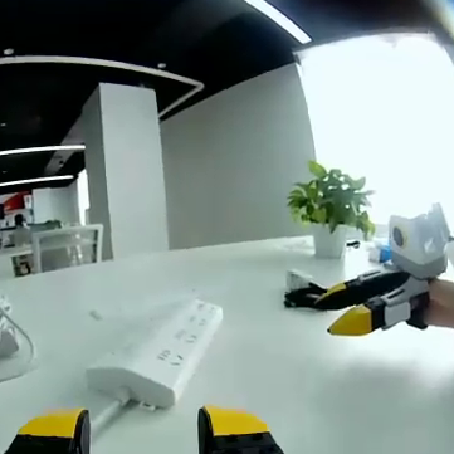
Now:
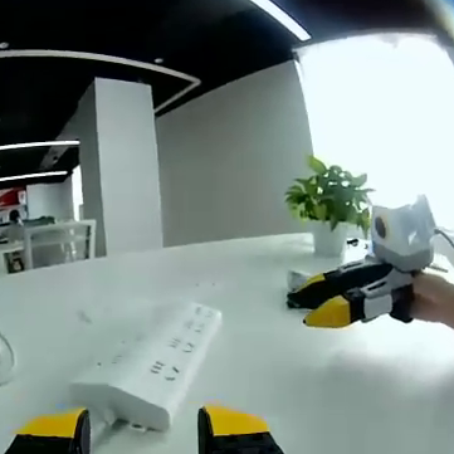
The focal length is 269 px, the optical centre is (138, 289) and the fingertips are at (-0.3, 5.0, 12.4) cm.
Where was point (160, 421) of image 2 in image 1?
[167, 400]
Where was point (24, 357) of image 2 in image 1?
[43, 350]
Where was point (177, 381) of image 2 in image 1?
[182, 366]
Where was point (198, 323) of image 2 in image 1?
[200, 318]
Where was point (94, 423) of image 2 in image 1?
[109, 403]
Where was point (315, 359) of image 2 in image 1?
[316, 357]
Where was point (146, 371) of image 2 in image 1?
[154, 357]
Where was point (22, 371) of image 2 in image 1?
[41, 361]
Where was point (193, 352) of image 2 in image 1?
[195, 342]
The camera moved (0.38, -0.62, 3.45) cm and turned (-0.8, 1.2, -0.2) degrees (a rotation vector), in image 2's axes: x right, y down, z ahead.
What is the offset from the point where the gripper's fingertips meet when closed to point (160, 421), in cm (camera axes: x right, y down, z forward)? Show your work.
Match in image 1: (167, 400)
Lens distortion: too large to triangulate
Depth ≈ 17.6 cm
Right of the camera ≈ 1.5 cm
Down from the camera ≈ 9.5 cm
From the fingertips = (right, down, depth) − fingertips = (1.5, 9.5, 17.6) − (-0.3, 5.0, 12.4) = (1.8, 4.5, 5.2) cm
If I closed now, would that point be between the fingertips? no
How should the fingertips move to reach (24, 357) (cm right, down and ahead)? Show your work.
Match in image 1: (43, 350)
Lens distortion: too large to triangulate
Depth ≈ 29.2 cm
Right of the camera ≈ -13.6 cm
Down from the camera ≈ 8.1 cm
From the fingertips = (right, down, depth) − fingertips = (-13.6, 8.1, 29.2) − (-0.3, 5.0, 12.4) = (-13.3, 3.1, 16.8) cm
If I closed now, would that point be between the fingertips? no
